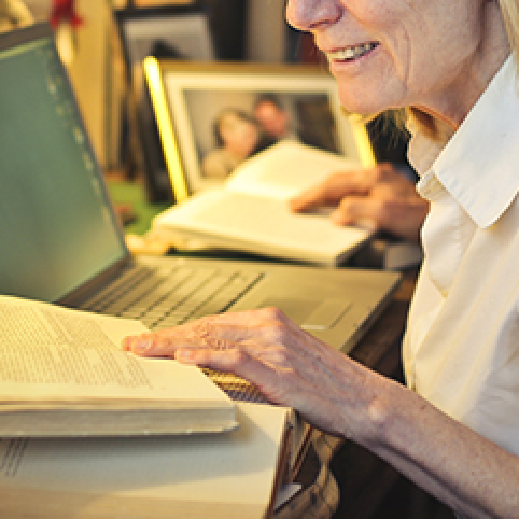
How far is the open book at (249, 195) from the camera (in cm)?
150.6
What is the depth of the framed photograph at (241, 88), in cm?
175.8
